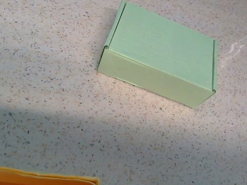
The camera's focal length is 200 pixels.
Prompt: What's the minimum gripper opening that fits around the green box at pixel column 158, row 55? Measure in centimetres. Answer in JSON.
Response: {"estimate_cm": 15.0}

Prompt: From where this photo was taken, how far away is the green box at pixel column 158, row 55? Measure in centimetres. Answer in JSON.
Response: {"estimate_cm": 25.8}

